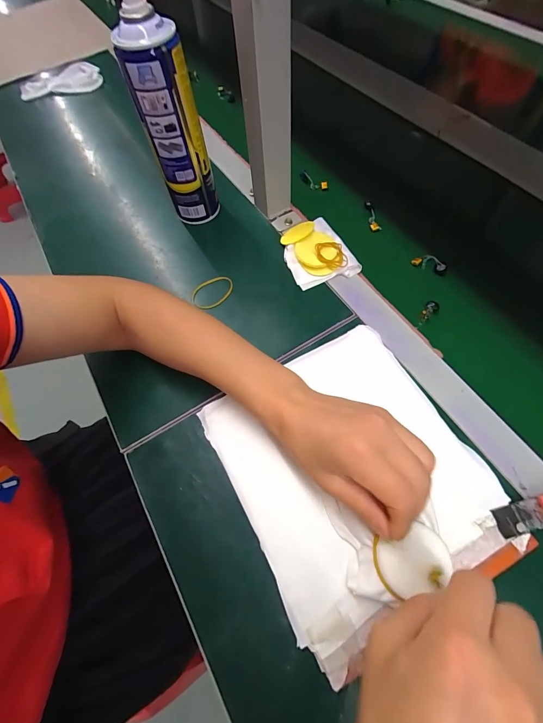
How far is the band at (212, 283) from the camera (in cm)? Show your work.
Edges: (192, 301), (233, 285)
Physical span ≈ 5.8 cm
Span in pixels = √((233 - 192)² + (301 - 285)²) = 44 px
Focal length ≈ 320 px
Distance from the camera = focal length × physical span / span in pixels = 320 × 5.8 / 44 = 42.2 cm
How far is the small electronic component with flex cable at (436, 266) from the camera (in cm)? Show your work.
Edges: (412, 259), (446, 271)
Physical span ≈ 5.0 cm
Span in pixels = √((446 - 412)² + (271 - 259)²) = 36 px
Distance from the camera = focal length × physical span / span in pixels = 320 × 5.0 / 36 = 44.4 cm
